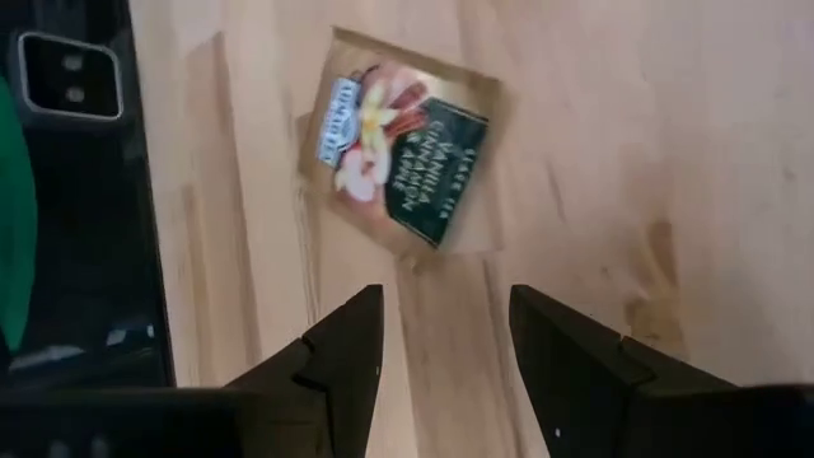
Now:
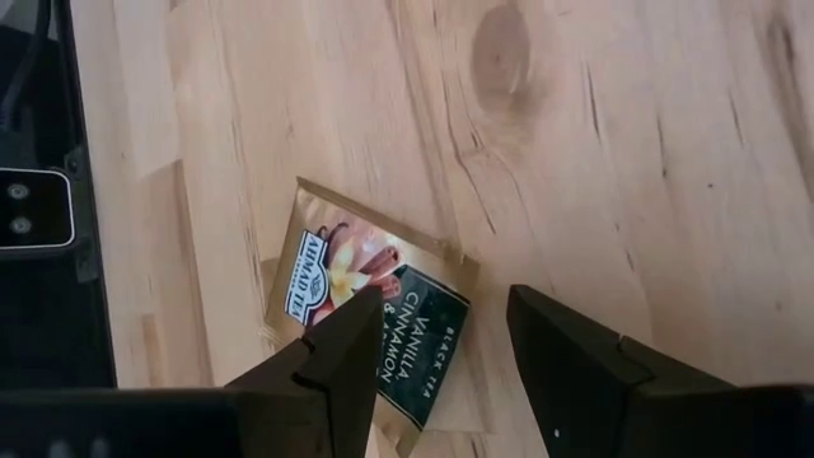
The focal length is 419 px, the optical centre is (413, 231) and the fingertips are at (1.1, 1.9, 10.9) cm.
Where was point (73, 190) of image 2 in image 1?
[119, 69]
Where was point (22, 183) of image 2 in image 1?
[75, 56]
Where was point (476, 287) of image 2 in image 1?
[495, 105]
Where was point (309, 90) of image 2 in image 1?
out of view
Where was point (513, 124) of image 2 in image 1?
out of view
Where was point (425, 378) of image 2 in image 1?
[443, 200]
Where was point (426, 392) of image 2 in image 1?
[443, 213]
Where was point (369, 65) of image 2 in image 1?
out of view
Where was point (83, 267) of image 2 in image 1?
[128, 147]
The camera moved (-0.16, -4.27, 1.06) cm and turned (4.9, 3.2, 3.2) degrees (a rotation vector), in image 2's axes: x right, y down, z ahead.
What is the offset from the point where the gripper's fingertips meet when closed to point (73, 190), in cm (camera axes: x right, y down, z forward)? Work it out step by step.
Match in image 1: (119, 69)
Lens distortion: small
Corrected for the turn = (119, 69) rotated by (-4.9, -3.2, -3.2) degrees = (84, 120)
Disparity in y = 120 - 190 = -70 px
Pixels from centre = 120 - 231 = -111 px
Depth = (focal length * move down - pixels from centre * move ahead) / disparity = (419 * (-4.27) - (-111) * 1.06) / (-70) = (-1789.13 - (-117.66)) / (-70) = -1671.47 / (-70) = 23.9 cm
Right of the camera ~ -19.8 cm
Down from the camera ~ -2.4 cm
From the fingertips = (right, down, depth) - fingertips = (-19.8, -2.4, 23.9) - (1.1, 1.9, 10.9) = (-20.9, -4.3, 13.0) cm
Between the fingers? no
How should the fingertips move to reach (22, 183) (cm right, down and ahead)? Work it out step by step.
Match in image 1: (75, 56)
Lens distortion: small
Corrected for the turn = (75, 56) rotated by (-4.9, -3.2, -3.2) degrees = (37, 109)
Disparity in y = 109 - 183 = -74 px
Pixels from centre = 109 - 231 = -122 px
Depth = (focal length * move down - pixels from centre * move ahead) / disparity = (419 * (-4.27) - (-122) * 1.06) / (-74) = (-1789.13 - (-129.32)) / (-74) = -1659.81 / (-74) = 22.4 cm
Right of the camera ~ -21.3 cm
Down from the camera ~ -2.6 cm
From the fingertips = (right, down, depth) - fingertips = (-21.3, -2.6, 22.4) - (1.1, 1.9, 10.9) = (-22.4, -4.5, 11.5) cm
Between the fingers? no
